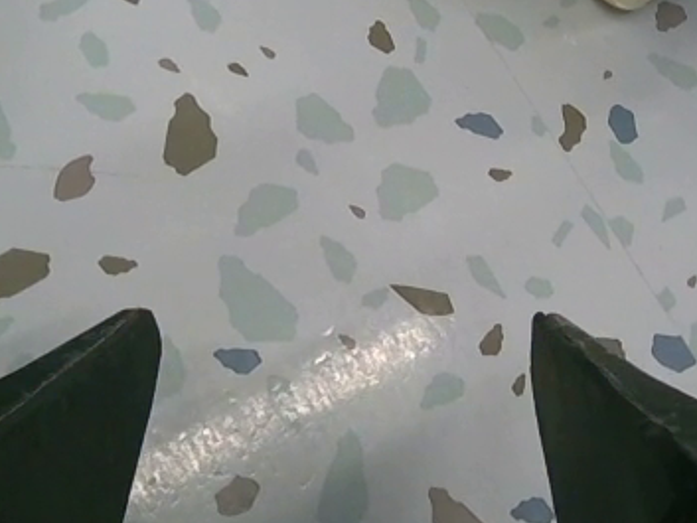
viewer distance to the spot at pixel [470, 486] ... 0.198 m
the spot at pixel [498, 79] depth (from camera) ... 0.252 m
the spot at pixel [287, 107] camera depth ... 0.224 m
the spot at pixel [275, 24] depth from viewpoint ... 0.234 m
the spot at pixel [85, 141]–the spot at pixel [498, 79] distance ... 0.132 m
